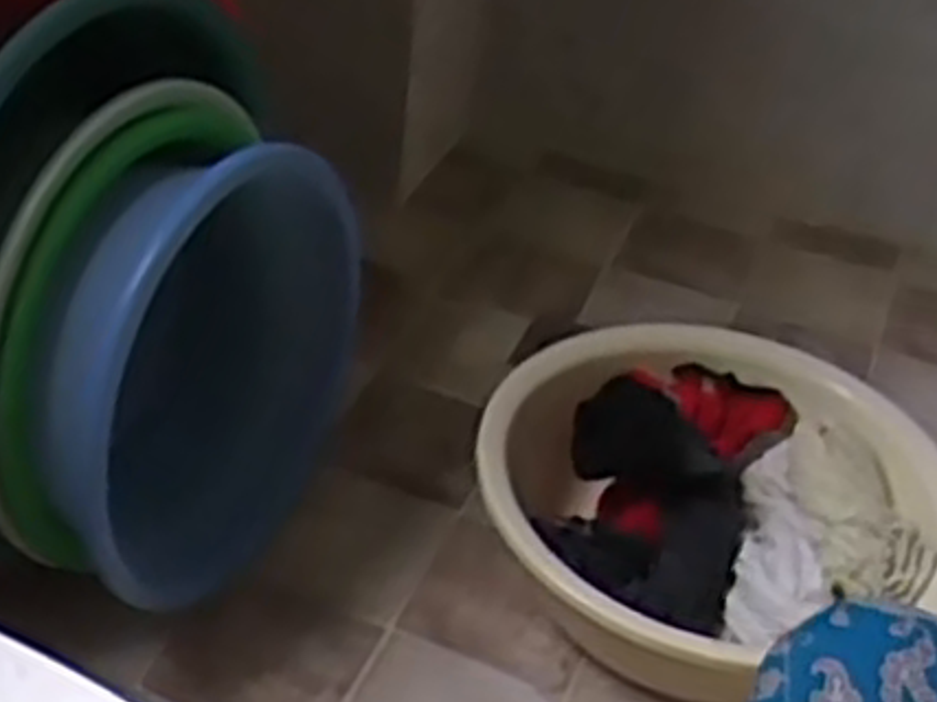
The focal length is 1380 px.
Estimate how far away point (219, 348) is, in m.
1.014
